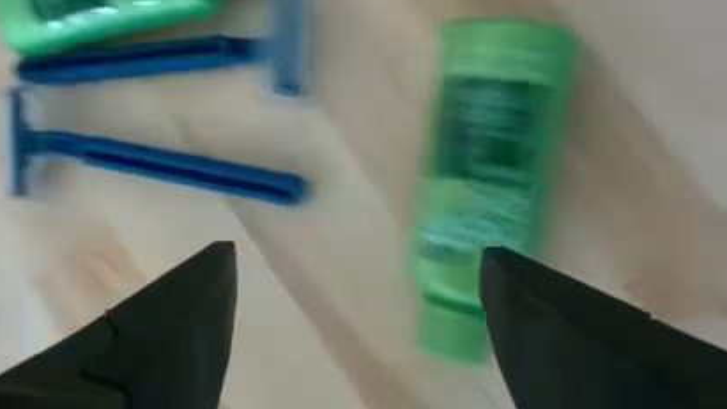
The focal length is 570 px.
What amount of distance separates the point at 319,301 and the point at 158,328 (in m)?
0.151

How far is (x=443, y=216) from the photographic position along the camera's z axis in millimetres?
188

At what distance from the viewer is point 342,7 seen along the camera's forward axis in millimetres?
216

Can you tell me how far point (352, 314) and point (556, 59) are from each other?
113mm

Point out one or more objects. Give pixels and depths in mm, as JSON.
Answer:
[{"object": "green bottle", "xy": [483, 181], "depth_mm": 185}]

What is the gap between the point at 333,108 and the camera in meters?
0.216

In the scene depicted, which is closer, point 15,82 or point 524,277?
point 524,277

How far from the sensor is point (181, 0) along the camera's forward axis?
193 millimetres

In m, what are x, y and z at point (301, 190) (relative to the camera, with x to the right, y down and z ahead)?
(-0.023, -0.005, 0.213)

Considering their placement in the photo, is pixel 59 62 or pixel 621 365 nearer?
pixel 621 365

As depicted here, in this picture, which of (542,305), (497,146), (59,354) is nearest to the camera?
(59,354)

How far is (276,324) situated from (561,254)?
4.18 inches

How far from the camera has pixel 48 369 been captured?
5.9 centimetres

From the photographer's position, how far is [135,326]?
0.070 m

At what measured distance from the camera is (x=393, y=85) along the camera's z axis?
21.3 centimetres

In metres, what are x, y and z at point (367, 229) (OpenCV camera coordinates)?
(0.001, 0.009, 0.215)

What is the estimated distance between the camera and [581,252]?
8.09 inches

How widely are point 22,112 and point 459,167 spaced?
0.585 feet
